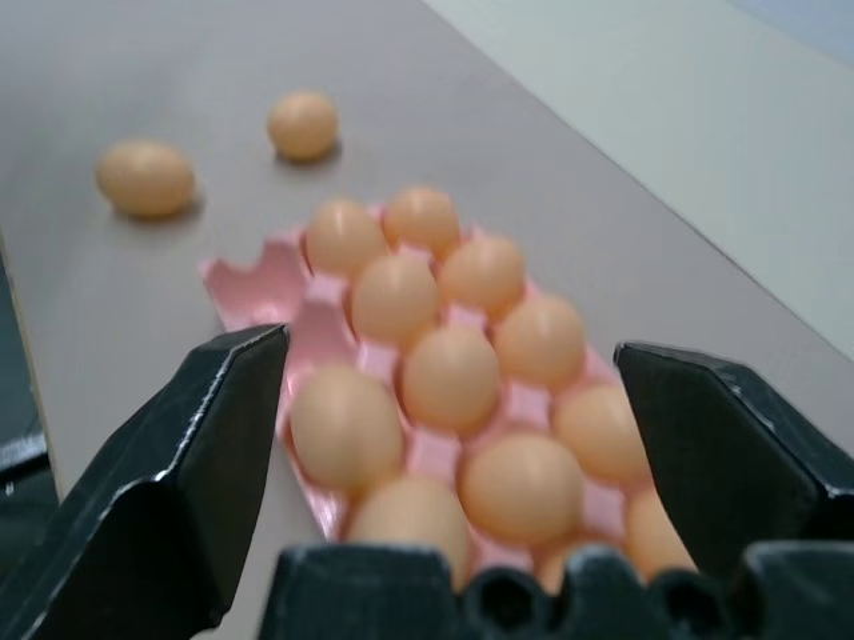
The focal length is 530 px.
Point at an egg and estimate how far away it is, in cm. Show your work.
Pixel: (414, 510)
Edges: (366, 499), (470, 545)
Span in the image = sqrt((470 - 366)^2 + (545 - 499)^2) = 114 px
Physical span: about 3.8 cm
Distance from the camera = focal length * physical span / span in the image = 530 * 3.8 / 114 = 17.7 cm
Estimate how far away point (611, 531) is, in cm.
18.8
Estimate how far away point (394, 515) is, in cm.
17.1
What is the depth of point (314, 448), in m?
0.189
